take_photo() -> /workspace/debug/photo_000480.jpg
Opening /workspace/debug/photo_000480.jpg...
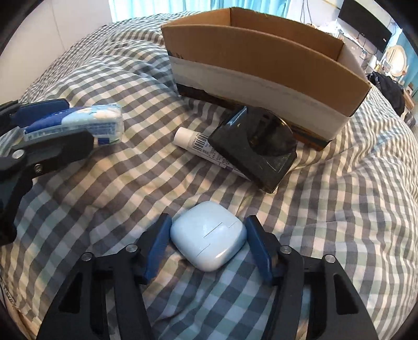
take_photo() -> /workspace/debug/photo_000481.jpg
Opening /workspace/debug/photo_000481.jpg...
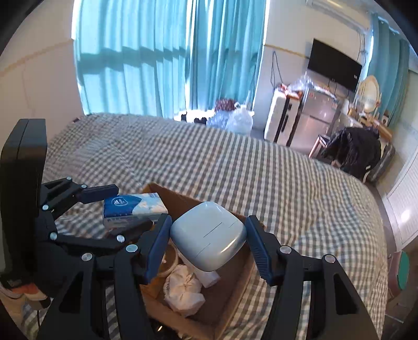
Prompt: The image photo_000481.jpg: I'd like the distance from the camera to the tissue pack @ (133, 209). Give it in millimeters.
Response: approx. 155 millimetres

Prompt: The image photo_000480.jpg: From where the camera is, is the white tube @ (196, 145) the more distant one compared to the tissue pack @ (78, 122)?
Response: yep

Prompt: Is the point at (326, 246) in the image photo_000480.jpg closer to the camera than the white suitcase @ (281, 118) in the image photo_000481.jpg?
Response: yep

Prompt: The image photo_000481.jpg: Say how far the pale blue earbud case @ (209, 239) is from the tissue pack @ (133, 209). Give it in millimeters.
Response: approx. 100 millimetres

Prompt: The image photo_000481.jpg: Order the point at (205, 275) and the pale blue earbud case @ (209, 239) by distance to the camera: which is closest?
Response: the pale blue earbud case @ (209, 239)

